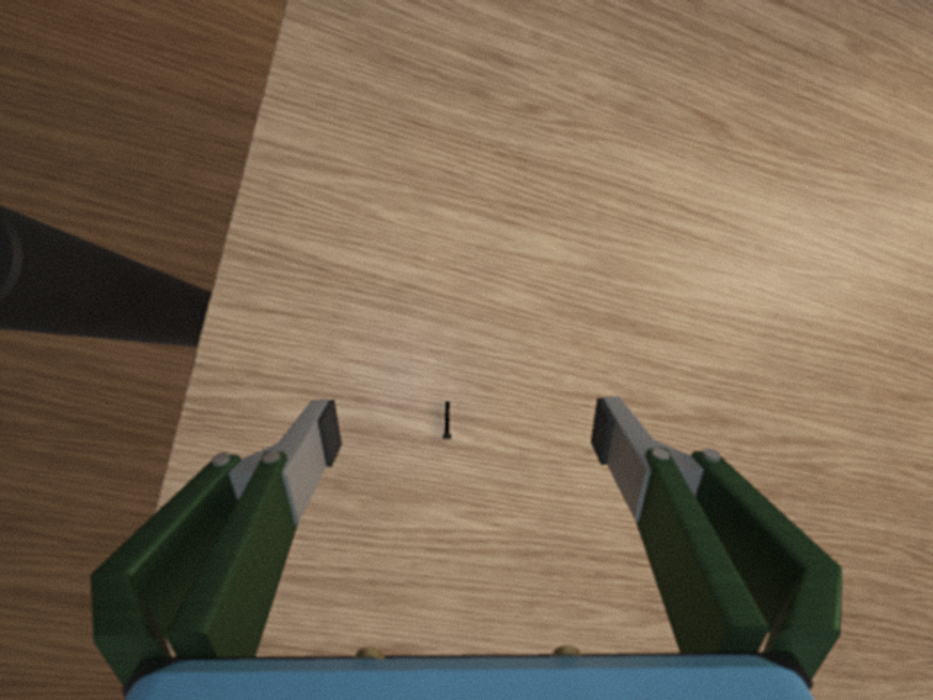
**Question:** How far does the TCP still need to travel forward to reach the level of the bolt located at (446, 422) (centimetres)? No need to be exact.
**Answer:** ~14 cm

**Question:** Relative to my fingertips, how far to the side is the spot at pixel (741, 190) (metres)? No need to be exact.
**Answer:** 0.28 m to the right

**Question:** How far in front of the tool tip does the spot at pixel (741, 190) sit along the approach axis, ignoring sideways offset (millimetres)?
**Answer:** ~299 mm

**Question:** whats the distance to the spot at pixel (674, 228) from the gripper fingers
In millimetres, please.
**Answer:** ~337 mm

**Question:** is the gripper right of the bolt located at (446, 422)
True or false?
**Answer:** True

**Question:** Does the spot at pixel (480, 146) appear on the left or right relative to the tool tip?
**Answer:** Right

